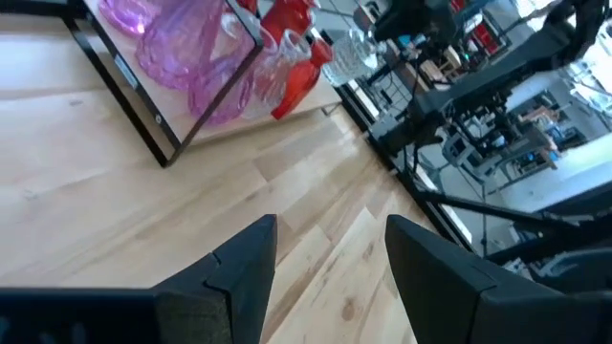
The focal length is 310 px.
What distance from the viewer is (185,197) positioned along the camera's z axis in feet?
1.072

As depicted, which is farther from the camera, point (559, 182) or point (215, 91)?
point (559, 182)

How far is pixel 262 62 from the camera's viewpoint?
31.1cm

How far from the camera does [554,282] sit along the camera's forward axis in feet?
10.355

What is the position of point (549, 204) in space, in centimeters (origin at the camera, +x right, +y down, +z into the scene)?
(368.3, 46.2, 467.2)

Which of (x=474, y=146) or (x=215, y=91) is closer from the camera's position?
(x=215, y=91)

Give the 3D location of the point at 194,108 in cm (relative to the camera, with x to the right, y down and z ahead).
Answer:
(-11.7, -6.9, 31.9)

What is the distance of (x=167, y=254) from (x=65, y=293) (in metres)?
0.274

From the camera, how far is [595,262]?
2951 mm

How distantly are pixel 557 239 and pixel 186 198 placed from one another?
0.706 meters

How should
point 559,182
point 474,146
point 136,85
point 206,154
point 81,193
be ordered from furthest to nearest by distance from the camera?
point 559,182
point 474,146
point 206,154
point 136,85
point 81,193

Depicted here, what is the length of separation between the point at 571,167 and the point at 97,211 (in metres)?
5.960

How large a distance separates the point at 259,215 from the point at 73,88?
23.3 cm

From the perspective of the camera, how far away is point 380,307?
1.469 ft

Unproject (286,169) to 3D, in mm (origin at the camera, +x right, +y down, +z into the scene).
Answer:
(-32, -8, 466)

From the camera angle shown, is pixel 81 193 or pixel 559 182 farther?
pixel 559 182

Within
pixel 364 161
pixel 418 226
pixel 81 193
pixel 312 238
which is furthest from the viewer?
pixel 364 161

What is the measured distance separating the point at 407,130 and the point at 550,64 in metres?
0.274

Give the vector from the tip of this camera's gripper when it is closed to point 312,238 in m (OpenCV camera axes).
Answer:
(-0.004, 0.068, 0.316)

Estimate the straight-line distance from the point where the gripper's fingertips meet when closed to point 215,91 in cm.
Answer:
22.8

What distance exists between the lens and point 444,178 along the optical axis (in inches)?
140.62

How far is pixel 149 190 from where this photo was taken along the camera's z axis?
303 millimetres

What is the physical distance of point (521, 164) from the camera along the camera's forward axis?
16.482ft

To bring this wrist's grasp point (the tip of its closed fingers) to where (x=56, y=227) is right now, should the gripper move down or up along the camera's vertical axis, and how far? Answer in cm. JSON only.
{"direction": "down", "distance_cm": 2.2}

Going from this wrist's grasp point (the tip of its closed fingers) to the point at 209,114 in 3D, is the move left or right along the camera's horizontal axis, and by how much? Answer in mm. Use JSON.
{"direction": "left", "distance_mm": 98}

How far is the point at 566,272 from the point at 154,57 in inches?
160.02

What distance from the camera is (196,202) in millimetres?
332
